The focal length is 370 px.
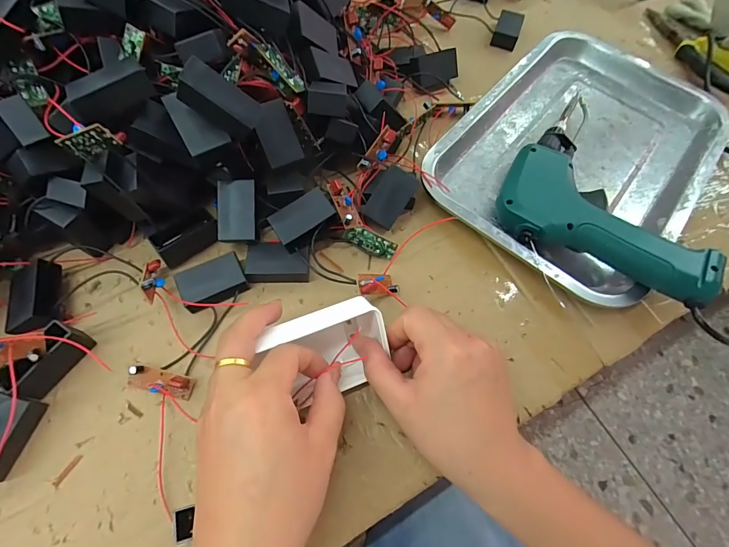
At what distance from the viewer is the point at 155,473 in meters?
0.240

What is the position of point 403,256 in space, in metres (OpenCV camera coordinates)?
(0.033, -0.014, 0.315)

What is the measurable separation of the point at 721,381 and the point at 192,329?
59.15 inches

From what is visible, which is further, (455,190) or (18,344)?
(455,190)

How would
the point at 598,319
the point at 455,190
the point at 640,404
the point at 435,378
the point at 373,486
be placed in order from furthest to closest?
the point at 640,404
the point at 455,190
the point at 598,319
the point at 373,486
the point at 435,378

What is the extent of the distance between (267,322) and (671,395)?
4.377 ft

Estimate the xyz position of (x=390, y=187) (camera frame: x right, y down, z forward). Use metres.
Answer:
(0.021, -0.070, 0.305)

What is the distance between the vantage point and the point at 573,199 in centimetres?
31.0

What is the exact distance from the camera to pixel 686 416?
1076mm

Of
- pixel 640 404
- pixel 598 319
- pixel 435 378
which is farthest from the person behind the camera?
pixel 640 404

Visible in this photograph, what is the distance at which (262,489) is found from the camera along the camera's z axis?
6.60 inches

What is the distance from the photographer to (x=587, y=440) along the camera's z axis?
1022mm

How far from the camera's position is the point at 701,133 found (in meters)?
0.388

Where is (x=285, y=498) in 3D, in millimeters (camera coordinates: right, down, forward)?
(-37, 105, 174)

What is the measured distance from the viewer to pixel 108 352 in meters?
0.272

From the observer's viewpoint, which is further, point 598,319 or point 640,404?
point 640,404

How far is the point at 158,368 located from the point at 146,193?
0.123 meters

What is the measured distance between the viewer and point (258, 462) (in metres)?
0.171

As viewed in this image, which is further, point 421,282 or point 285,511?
point 421,282

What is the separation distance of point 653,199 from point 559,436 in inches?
34.78

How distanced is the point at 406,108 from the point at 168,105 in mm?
230

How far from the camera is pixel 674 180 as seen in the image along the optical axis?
0.356 m

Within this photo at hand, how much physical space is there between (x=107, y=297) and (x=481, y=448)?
0.288m
